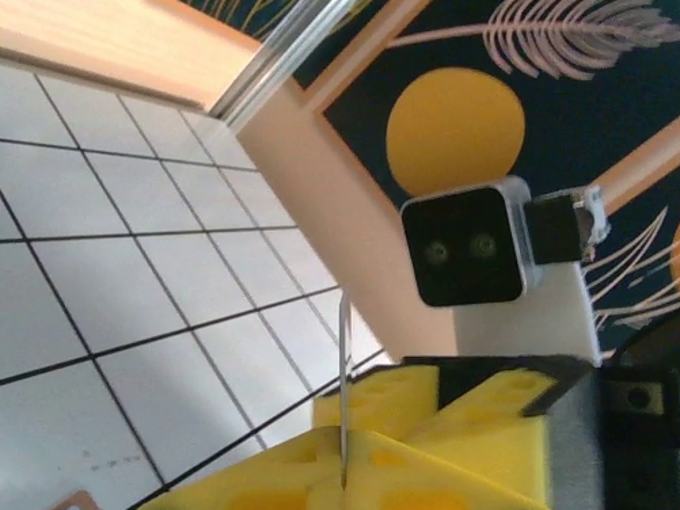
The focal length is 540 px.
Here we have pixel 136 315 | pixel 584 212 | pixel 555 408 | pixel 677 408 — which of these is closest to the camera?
pixel 555 408

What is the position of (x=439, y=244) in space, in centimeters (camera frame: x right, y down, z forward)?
(3.6, -0.4, 19.7)

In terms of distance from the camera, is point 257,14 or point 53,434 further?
point 257,14

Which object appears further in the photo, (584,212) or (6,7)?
(6,7)

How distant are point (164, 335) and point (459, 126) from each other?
18.18 inches

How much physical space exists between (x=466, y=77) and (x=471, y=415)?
0.632m

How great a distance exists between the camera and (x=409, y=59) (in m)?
0.716

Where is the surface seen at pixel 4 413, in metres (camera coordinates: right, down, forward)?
(-0.187, 0.088, 0.291)

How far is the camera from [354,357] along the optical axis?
2.034 ft

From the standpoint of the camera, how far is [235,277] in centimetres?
54.4

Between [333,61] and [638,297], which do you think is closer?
[638,297]

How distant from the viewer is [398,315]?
2.424 ft

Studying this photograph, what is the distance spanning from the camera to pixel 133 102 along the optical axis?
61.4cm

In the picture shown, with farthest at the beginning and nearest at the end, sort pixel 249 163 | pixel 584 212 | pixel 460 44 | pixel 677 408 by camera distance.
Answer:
pixel 249 163 → pixel 460 44 → pixel 584 212 → pixel 677 408

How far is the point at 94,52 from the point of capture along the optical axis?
0.584 meters

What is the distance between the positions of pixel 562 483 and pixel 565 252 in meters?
0.082

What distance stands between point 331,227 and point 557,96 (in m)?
0.334

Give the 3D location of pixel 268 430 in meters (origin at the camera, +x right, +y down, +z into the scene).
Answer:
(-0.059, 0.145, 0.438)

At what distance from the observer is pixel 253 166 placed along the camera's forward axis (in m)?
0.752

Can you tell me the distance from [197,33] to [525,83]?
408 millimetres

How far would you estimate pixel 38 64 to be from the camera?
0.527 metres

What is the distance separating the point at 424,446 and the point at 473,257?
9.0 centimetres

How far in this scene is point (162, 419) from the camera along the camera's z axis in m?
0.367
